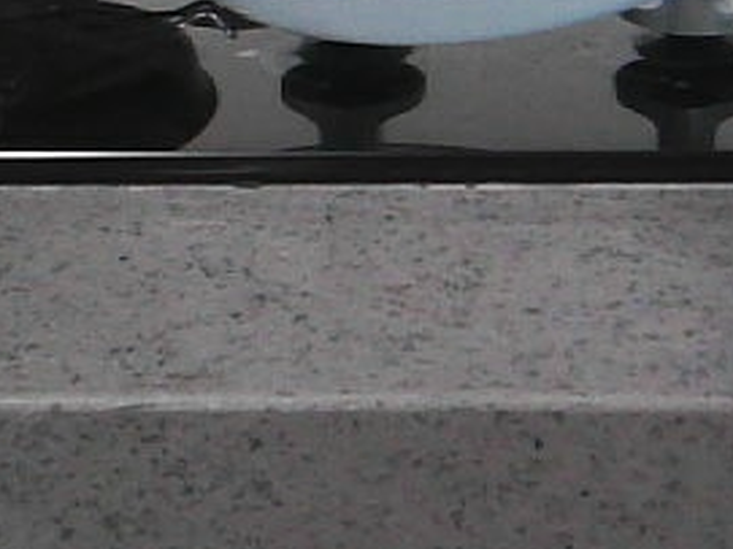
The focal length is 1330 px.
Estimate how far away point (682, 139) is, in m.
0.361
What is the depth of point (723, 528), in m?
0.242
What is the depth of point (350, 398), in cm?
23.4
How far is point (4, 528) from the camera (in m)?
0.245
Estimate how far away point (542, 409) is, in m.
0.234
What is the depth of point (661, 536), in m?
0.243
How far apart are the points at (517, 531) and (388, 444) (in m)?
0.030
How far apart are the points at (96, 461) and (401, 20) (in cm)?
10.6
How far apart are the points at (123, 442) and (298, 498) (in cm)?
3.3
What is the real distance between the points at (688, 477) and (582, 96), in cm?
62.5
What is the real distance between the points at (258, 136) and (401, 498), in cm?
64.8
